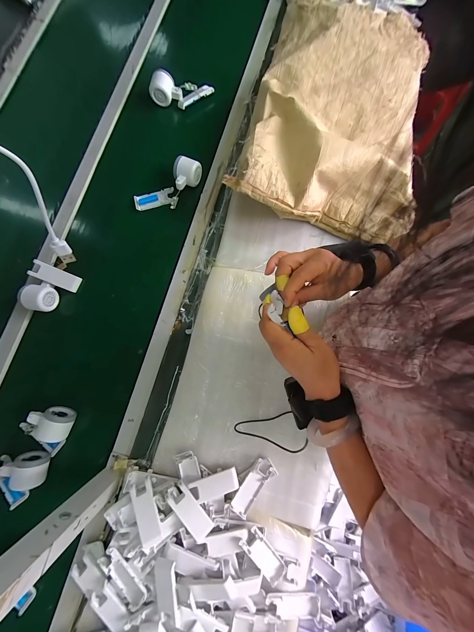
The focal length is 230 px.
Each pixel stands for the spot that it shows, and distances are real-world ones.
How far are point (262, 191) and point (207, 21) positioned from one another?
1073 millimetres

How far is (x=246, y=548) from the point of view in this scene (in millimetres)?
423

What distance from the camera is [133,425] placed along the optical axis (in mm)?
506

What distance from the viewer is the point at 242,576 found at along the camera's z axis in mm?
424

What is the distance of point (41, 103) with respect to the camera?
85.6cm

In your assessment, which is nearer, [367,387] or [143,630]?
[367,387]

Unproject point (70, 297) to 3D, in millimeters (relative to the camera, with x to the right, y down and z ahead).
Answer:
(-411, -45, 573)

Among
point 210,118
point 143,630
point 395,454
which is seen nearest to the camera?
point 395,454

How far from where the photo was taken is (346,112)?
0.559 m

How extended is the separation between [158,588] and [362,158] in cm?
89.5

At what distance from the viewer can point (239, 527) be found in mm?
443

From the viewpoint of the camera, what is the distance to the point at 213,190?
59.9cm

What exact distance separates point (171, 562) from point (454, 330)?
554 mm

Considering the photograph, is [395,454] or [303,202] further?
[303,202]

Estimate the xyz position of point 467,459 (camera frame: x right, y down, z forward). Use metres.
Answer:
(0.166, 0.104, 0.167)

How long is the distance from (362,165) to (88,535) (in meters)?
0.939

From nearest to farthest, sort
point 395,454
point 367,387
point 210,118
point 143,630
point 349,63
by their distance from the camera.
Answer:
point 395,454, point 367,387, point 143,630, point 349,63, point 210,118

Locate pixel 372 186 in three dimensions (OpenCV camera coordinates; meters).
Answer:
(0.306, -0.292, 0.523)

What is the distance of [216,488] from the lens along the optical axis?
455 millimetres

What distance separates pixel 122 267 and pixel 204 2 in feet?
3.857

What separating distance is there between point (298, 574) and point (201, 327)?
1.677 ft

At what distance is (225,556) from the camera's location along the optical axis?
0.427 meters
